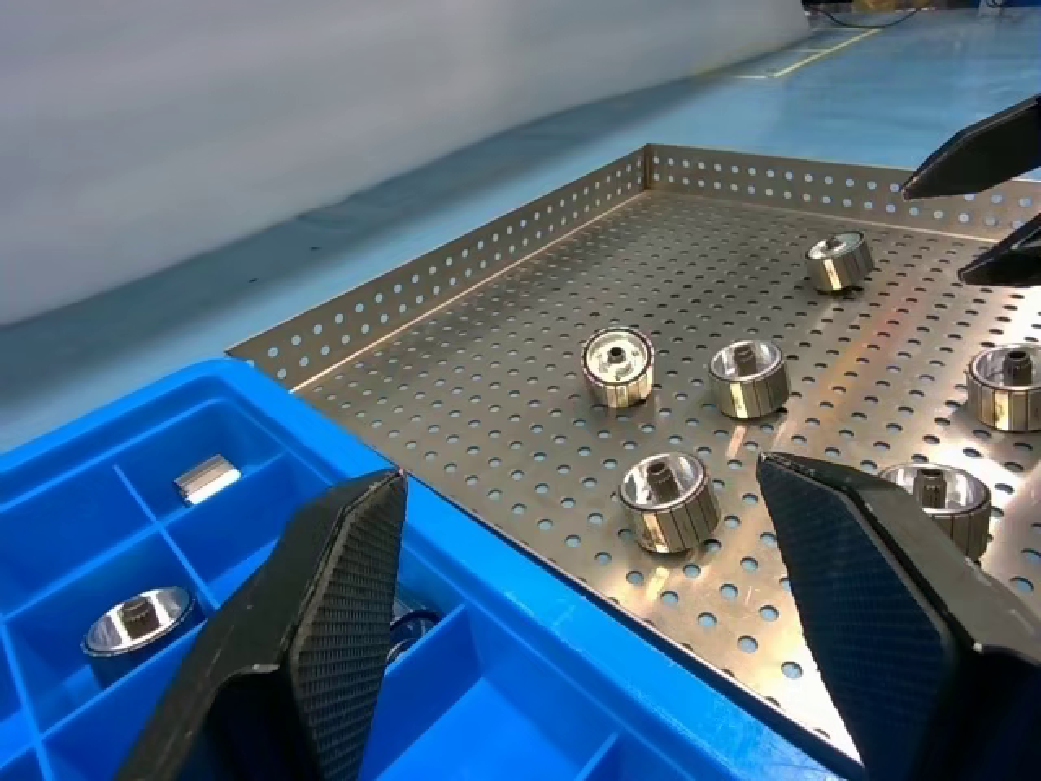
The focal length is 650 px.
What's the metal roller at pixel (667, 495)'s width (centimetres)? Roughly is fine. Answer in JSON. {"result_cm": 4}
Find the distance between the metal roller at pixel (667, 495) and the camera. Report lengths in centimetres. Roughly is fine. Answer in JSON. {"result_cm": 27}
